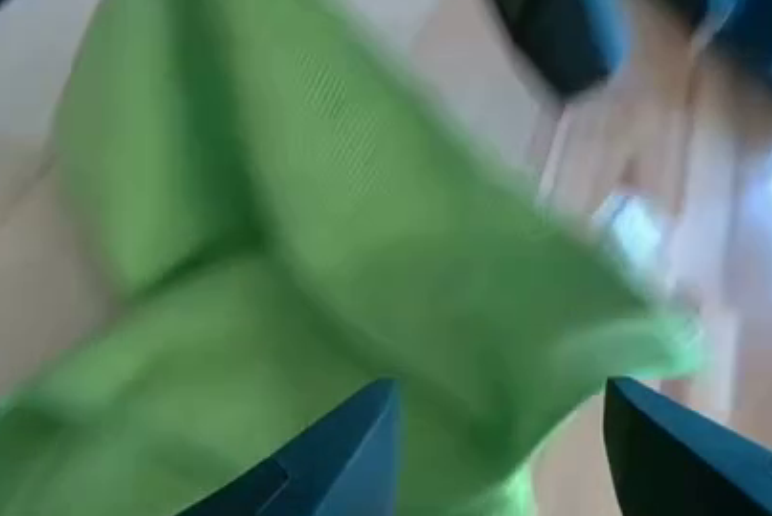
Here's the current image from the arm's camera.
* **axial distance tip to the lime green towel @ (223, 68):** 3.0 inches
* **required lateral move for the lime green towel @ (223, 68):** left
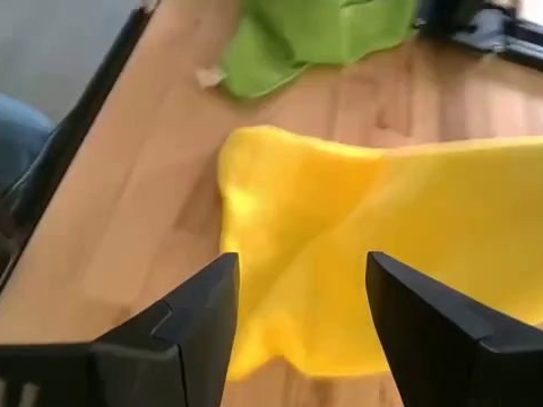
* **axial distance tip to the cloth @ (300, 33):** 13.5 inches
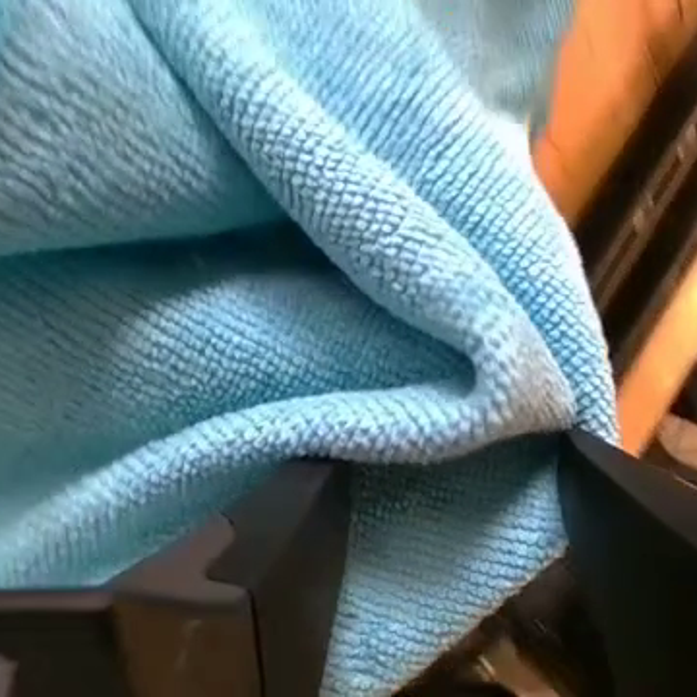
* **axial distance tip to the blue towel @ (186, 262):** 0.4 inches
